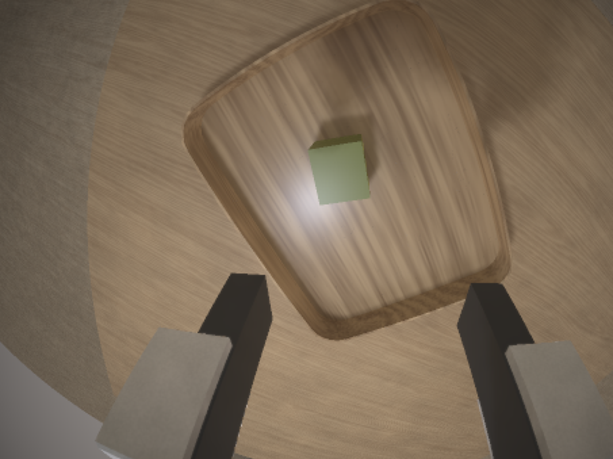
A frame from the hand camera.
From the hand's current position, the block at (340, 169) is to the left.
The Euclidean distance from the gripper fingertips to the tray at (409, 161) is 13 cm.
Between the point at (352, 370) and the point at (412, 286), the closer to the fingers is the point at (412, 286).
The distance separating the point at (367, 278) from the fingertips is 15 cm.
